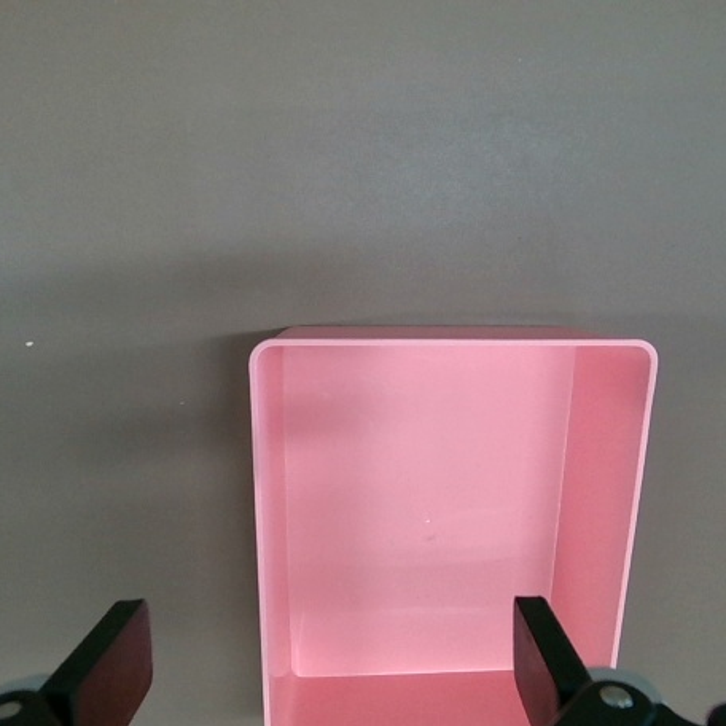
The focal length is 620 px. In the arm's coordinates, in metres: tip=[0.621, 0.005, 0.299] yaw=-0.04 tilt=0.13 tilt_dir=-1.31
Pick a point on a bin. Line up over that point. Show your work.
Bin: pixel (608, 510)
Going straight down, the gripper lands at: (338, 369)
Gap right in the image ~ 0.182 m
Gap up in the image ~ -0.089 m
Image right, in the arm's axes = (cos(yaw), sin(yaw)) = (cos(-0.04), sin(-0.04)) = (0.999, -0.040)
Image up, in the arm's axes = (-sin(yaw), cos(yaw)) = (0.040, 0.999)
Move = gap right * image right + gap up * image up = 0.182 * (0.999, -0.040) + (-0.089) * (0.040, 0.999) = (0.178, -0.096) m
Target = tip + move = (0.621, 0.005) + (0.178, -0.096) = (0.799, -0.091) m
Distance to move = sqrt(0.178**2 + (-0.096)**2) = 0.202 m
Lined up already (within 0.02 m)? 0.202 >= 0.02, so no
